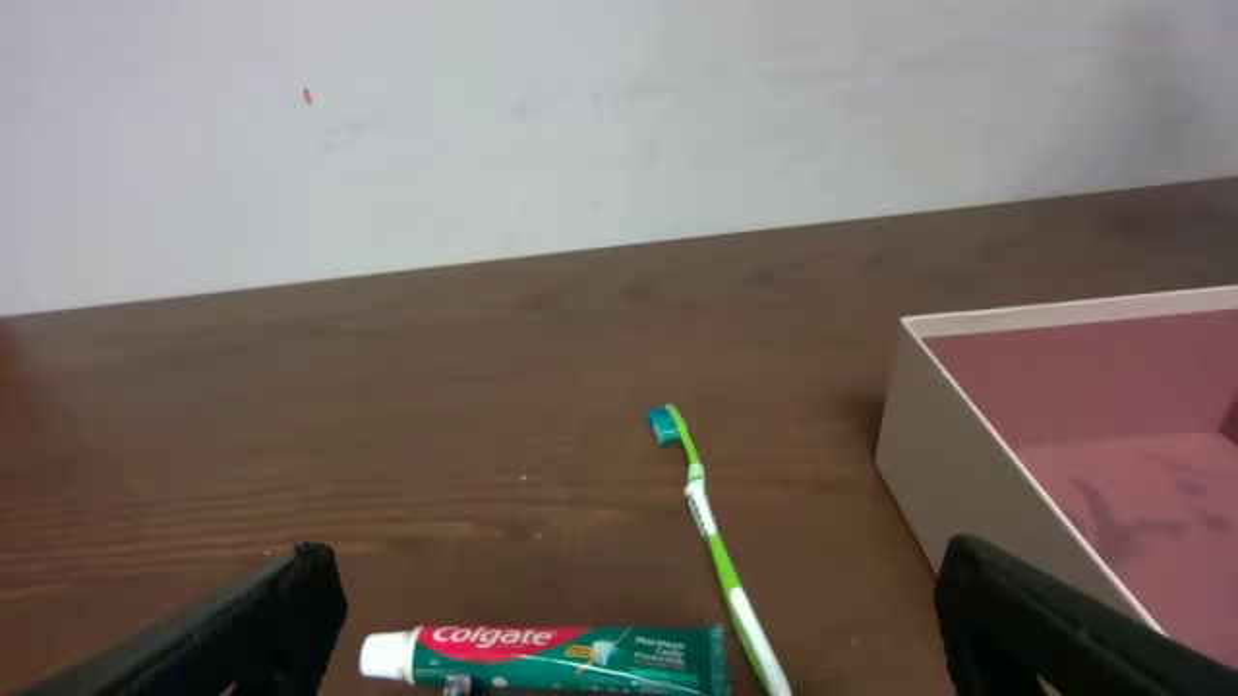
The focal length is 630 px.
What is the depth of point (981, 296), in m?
0.49
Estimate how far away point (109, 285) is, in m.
0.60
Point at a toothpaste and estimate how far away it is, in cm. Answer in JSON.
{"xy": [629, 658], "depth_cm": 24.3}
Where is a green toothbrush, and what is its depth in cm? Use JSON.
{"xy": [668, 424], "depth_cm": 37.5}
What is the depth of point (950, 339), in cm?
30.3
